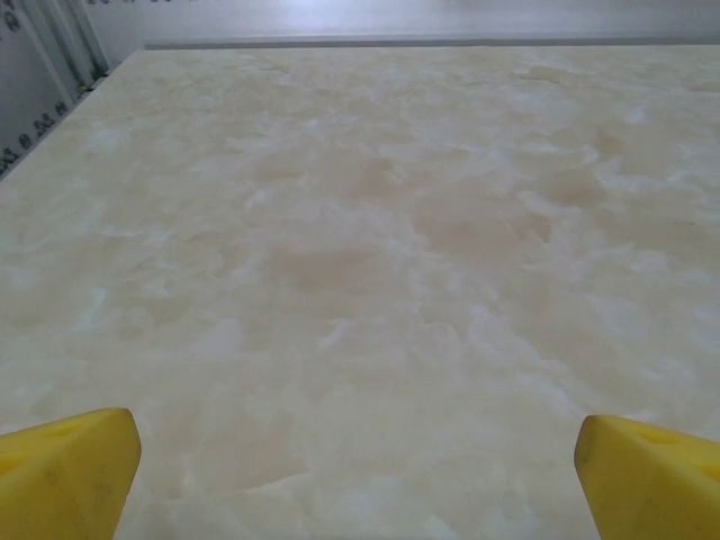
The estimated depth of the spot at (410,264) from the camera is 216 millimetres.
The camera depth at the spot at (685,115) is 294 millimetres.
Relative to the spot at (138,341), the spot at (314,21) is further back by 206 millimetres.
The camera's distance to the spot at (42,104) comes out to 393 millimetres.
